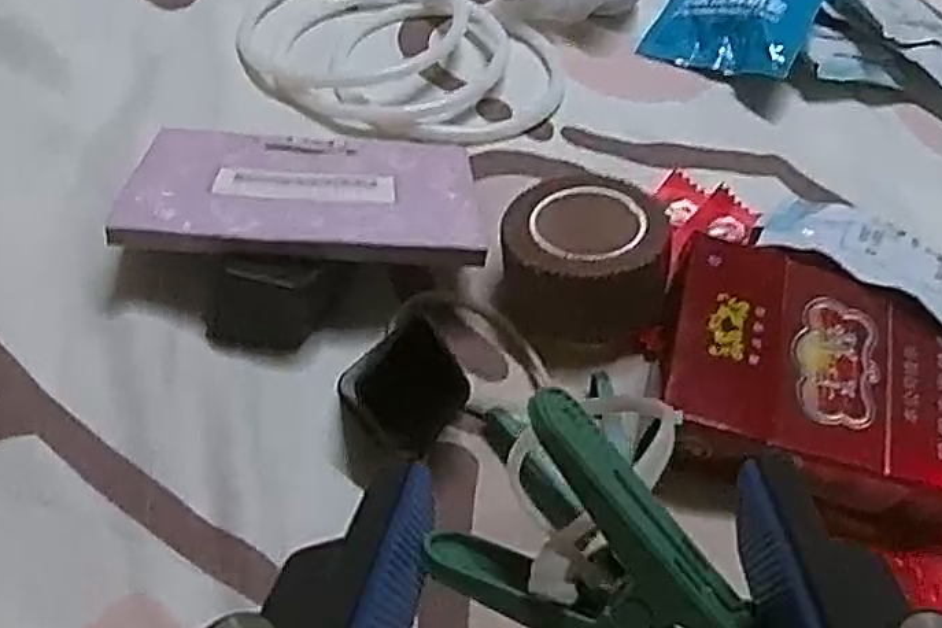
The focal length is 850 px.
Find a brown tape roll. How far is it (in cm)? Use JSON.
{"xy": [582, 242], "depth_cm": 20.6}
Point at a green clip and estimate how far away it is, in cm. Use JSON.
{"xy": [672, 625], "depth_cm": 10.0}
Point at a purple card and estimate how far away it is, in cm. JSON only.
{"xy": [200, 192], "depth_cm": 19.8}
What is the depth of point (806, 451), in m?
0.180
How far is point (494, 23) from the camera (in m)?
0.303
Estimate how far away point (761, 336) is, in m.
0.195
